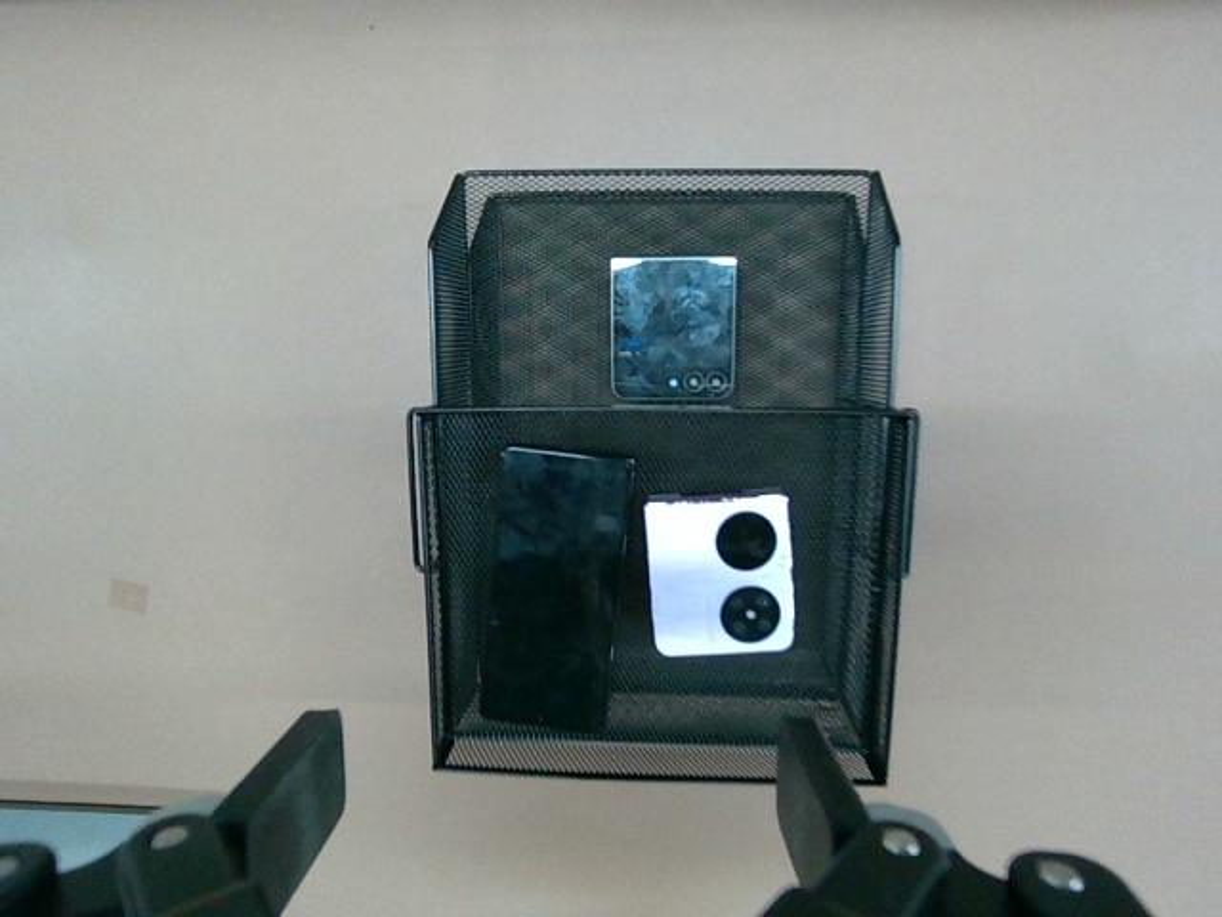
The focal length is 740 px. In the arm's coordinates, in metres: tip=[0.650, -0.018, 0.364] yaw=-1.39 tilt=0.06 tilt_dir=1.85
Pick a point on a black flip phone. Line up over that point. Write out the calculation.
Black flip phone: pixel (562, 520)
Where the gripper would land: (618, 521)
Offset right in the image ≈ -0.030 m
Offset up in the image ≈ 0.000 m
Image right, in the arm's axes = (cos(yaw), sin(yaw)) = (cos(-1.39), sin(-1.39)) = (0.180, -0.984)
Image up, in the arm's axes = (-sin(yaw), cos(yaw)) = (0.984, 0.180)
Move = offset right · image right + offset up · image up = -0.030 · (0.180, -0.984) + 0.000 · (0.984, 0.180) = (-0.005, 0.030) m
Goal = tip + move = (0.650, -0.018) + (-0.005, 0.030) = (0.645, 0.012) m
Distance to move = √((-0.005)² + 0.030²) = 0.030 m
Lined up already (within 0.02 m)? 0.030 ≥ 0.02, so no
